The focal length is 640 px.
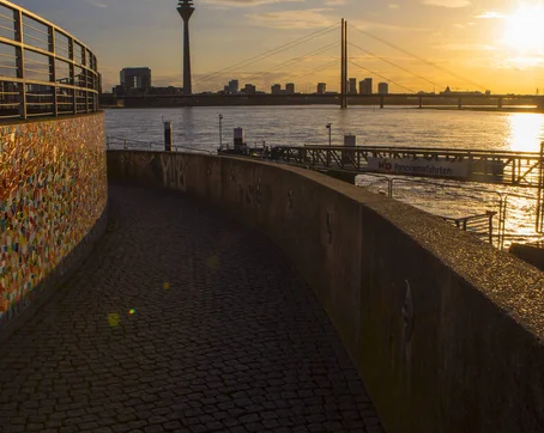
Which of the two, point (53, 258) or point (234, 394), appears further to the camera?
point (53, 258)

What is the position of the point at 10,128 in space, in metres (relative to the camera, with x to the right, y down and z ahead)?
(-3.07, -1.03, 7.38)

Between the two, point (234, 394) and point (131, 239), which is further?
point (131, 239)

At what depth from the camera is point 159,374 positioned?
5.84 m

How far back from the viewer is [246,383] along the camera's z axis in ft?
18.6

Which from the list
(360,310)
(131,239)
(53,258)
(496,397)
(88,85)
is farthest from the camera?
(88,85)

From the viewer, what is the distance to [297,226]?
32.3 ft

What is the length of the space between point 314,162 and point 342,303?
41.2m

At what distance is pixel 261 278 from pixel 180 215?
21.0ft

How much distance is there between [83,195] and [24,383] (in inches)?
241

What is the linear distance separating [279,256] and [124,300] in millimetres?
3299

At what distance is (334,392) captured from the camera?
5.51 meters

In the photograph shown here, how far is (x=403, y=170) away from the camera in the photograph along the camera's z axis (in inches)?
1540

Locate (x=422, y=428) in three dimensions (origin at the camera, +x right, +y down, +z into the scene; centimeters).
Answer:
(90, 127, 387)

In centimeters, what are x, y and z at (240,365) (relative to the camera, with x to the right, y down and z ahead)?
(-30, 141, 607)

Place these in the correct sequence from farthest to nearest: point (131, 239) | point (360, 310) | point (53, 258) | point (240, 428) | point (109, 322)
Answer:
point (131, 239), point (53, 258), point (109, 322), point (360, 310), point (240, 428)

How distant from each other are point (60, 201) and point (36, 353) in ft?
11.9

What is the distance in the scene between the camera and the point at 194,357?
247 inches

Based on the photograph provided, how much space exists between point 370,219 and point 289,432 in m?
1.91

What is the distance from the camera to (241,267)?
10.0 metres

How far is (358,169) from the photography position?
43.5 meters

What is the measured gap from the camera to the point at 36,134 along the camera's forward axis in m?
8.42

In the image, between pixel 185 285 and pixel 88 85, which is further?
pixel 88 85
